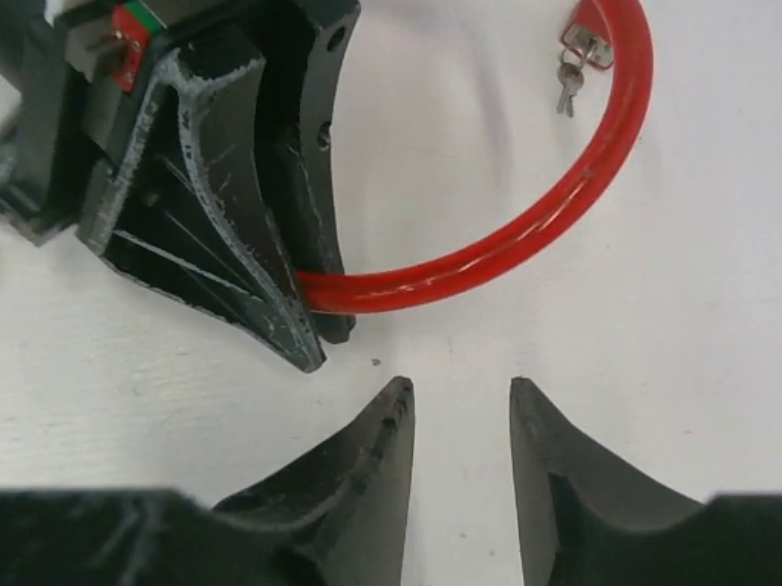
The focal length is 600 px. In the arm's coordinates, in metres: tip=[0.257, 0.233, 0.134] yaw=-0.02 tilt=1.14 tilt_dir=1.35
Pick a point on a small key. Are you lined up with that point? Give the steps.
Small key: pixel (570, 75)
Where the gripper would land if it went straight down: (360, 416)
Offset right in the picture ~ 0.110 m
Offset up in the picture ~ 0.191 m
Picture right, in the arm's axes = (cos(yaw), sin(yaw)) = (cos(-0.02), sin(-0.02)) = (1.000, -0.020)
Picture up, in the arm's axes = (-sin(yaw), cos(yaw)) = (0.020, 1.000)
Move = offset right * picture right + offset up * picture up = 0.110 * (1.000, -0.020) + 0.191 * (0.020, 1.000) = (0.114, 0.189) m
Goal = tip + move = (0.257, 0.233) + (0.114, 0.189) = (0.371, 0.422) m
Length of the move = sqrt(0.114**2 + 0.189**2) = 0.221 m
Lined up (within 0.02 m)? 0.221 >= 0.02, so no
